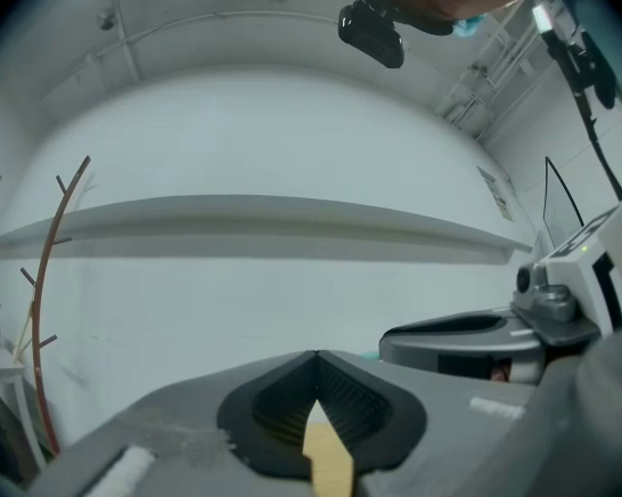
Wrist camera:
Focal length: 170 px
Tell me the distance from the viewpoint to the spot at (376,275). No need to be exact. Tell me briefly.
65 centimeters, roughly.
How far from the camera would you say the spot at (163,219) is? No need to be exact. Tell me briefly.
The depth is 55 centimeters.
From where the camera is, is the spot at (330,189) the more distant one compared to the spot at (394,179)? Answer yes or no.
No
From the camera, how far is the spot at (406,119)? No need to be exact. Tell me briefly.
Close to 100 centimeters.
